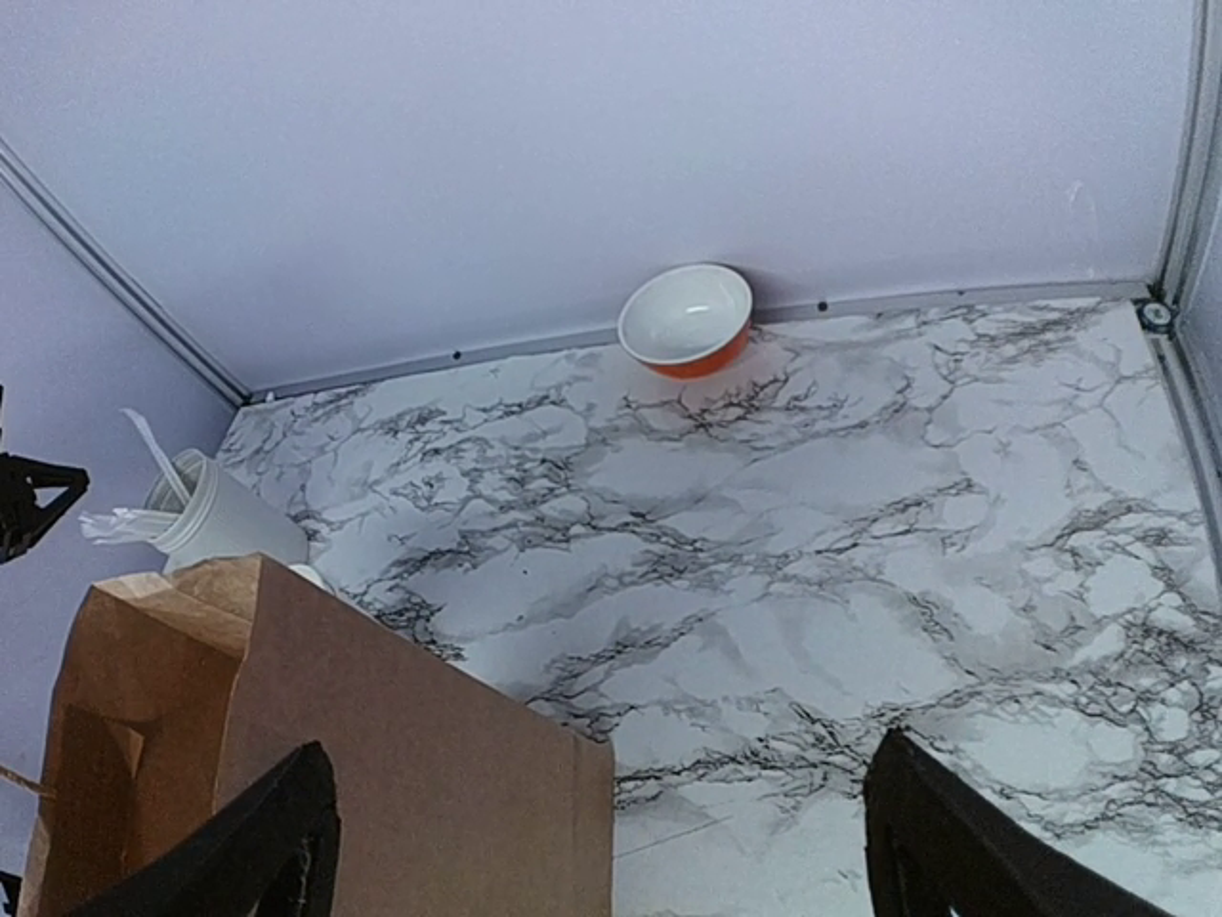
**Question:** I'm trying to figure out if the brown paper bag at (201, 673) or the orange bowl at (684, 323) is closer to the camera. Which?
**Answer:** The brown paper bag

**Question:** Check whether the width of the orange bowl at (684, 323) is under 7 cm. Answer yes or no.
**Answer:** No

